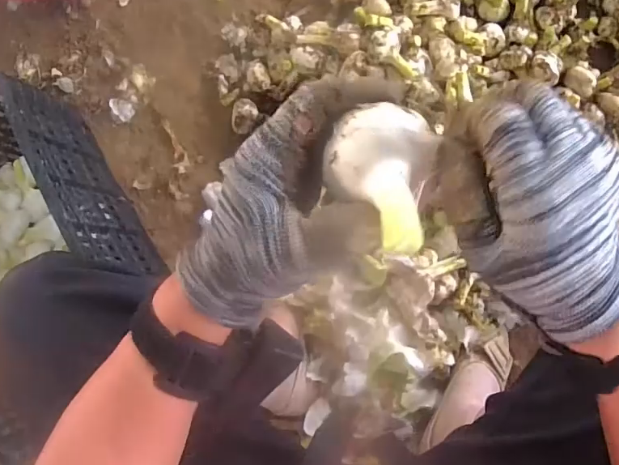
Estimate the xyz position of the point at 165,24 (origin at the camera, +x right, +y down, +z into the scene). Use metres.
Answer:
(-0.229, -0.323, 0.710)

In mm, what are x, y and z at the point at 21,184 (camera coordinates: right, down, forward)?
(-438, -77, 663)

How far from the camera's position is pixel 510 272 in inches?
7.89

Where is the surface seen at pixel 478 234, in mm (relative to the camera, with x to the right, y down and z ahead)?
(73, 1, 209)

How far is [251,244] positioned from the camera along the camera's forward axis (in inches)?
8.60

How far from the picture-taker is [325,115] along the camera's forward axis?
22.4cm

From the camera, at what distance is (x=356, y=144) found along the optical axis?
0.706ft

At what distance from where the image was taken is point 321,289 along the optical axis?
0.608 metres

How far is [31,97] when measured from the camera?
569 millimetres

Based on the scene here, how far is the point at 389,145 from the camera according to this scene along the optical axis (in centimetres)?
21.2

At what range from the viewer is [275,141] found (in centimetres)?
22.0

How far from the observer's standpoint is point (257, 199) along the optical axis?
0.219m
